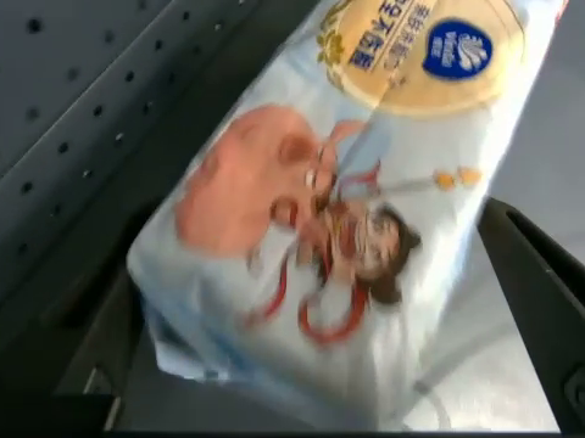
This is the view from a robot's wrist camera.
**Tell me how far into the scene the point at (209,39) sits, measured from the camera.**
About 9.8 inches.

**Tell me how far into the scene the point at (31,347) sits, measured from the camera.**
About 3.0 inches.

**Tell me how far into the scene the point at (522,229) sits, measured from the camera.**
About 4.2 inches.

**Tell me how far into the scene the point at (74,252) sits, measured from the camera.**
About 8.5 inches.

